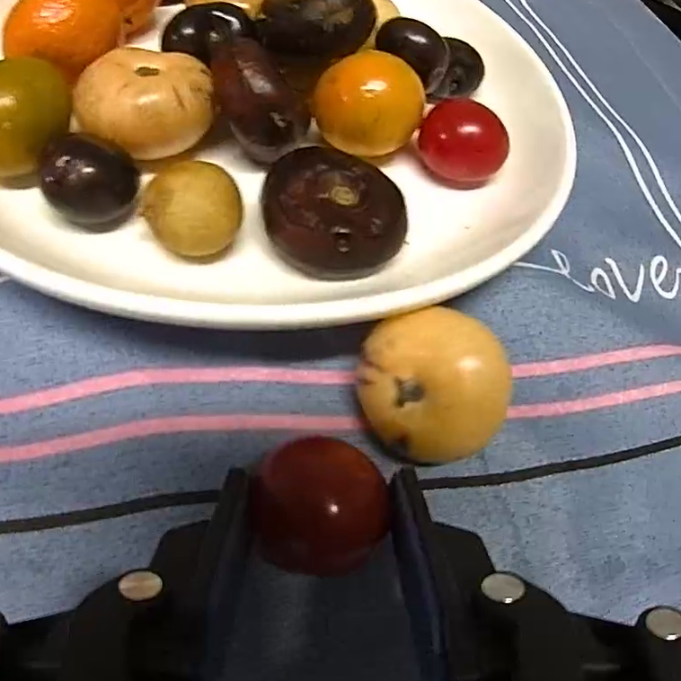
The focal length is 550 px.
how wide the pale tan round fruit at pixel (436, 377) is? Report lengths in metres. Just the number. 0.038
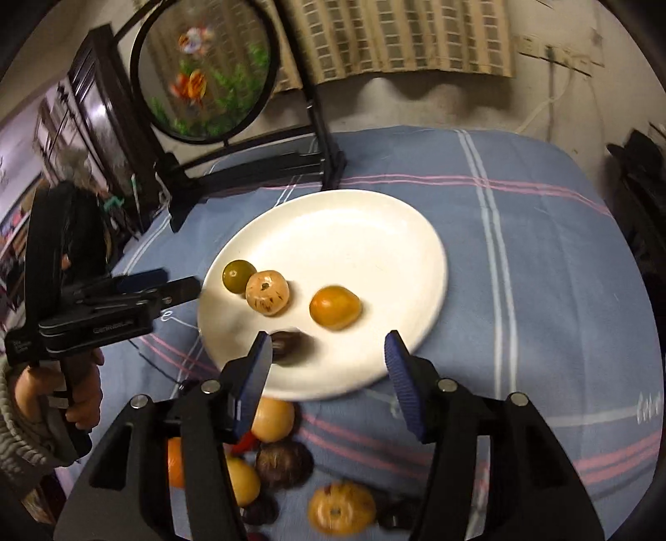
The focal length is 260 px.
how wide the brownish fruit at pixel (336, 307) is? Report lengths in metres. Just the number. 0.039
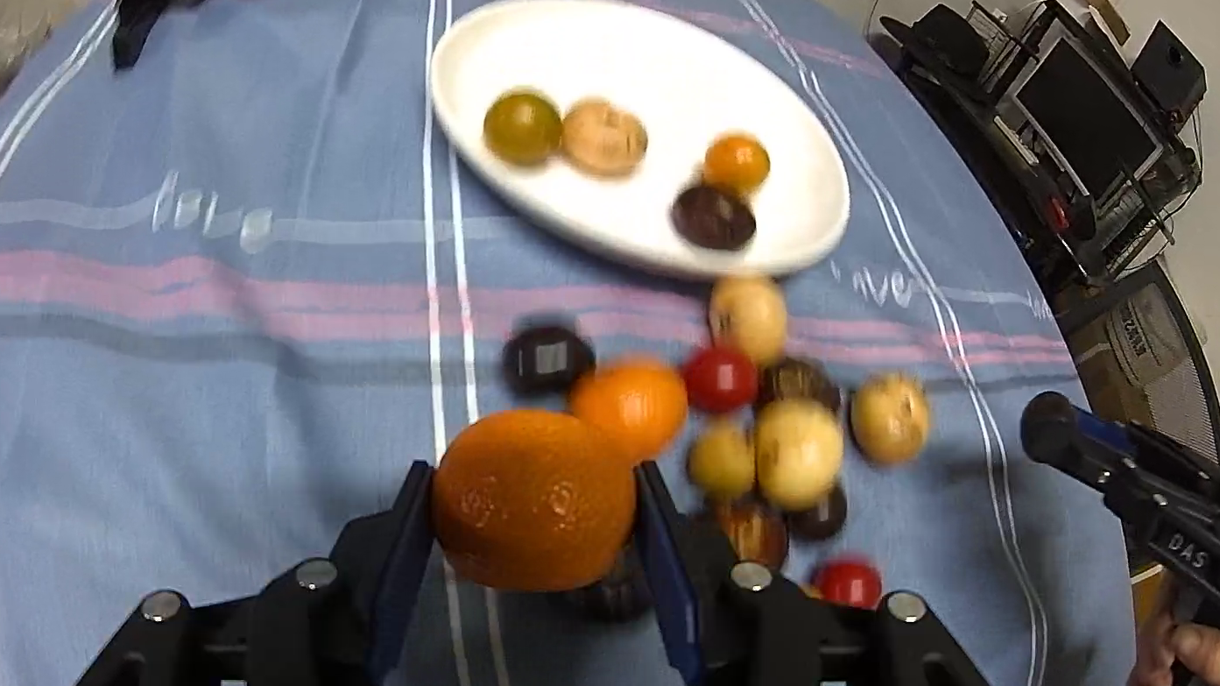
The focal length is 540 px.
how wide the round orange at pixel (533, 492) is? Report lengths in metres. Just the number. 0.042
